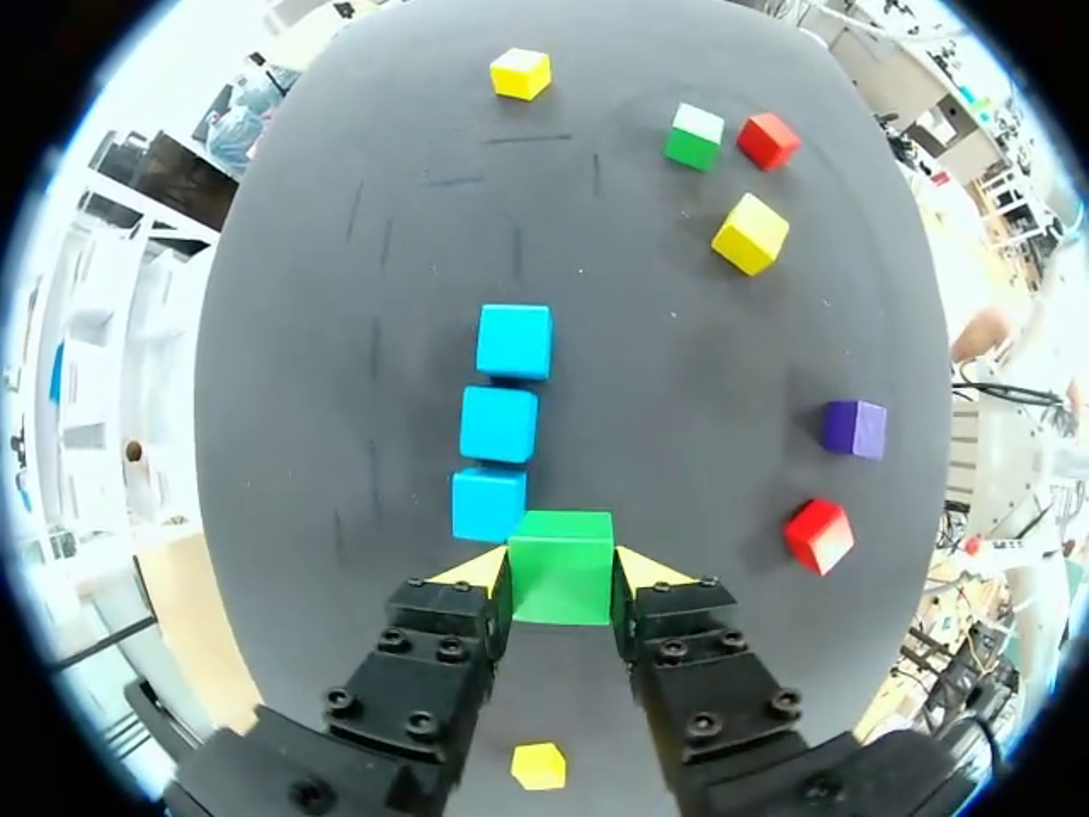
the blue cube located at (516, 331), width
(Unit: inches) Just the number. 1.2
